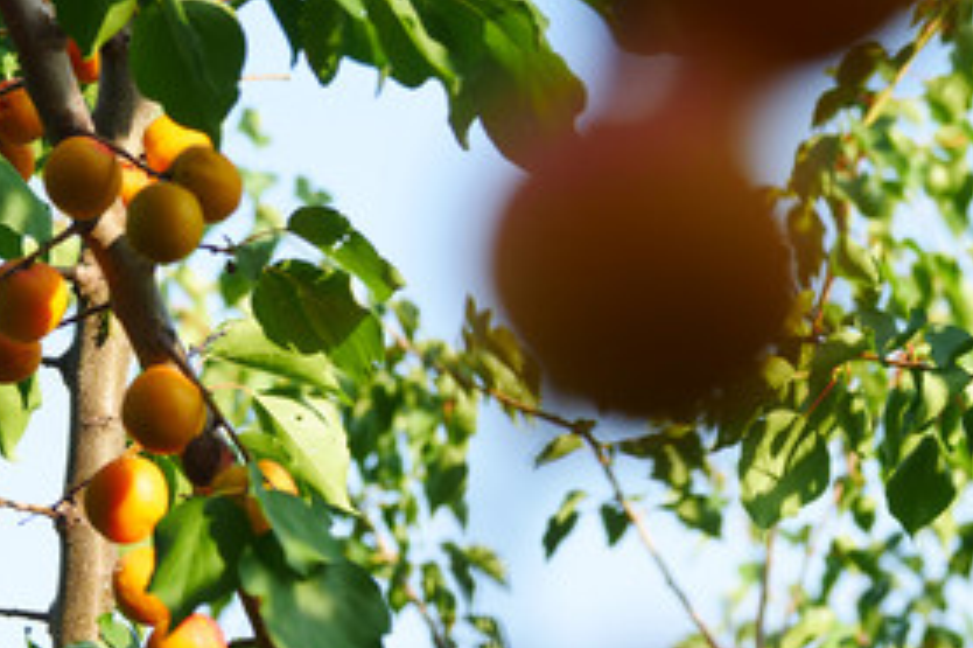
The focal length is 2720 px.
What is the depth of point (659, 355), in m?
0.35
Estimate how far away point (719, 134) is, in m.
0.33
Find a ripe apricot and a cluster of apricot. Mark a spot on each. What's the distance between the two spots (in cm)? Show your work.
Ripe apricot: pixel (642, 264), depth ≈ 33.1 cm
Cluster of apricot: pixel (740, 12), depth ≈ 33.2 cm
Offset across the image ≈ 3.3 cm
Depth offset = 33.2 - 33.1 = 0.1 cm
Total distance = sqrt(offset across the image^2 + depth offset^2) = sqrt(3.3^2 + 0.1^2) = 3.3 cm
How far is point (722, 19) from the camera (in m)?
0.34
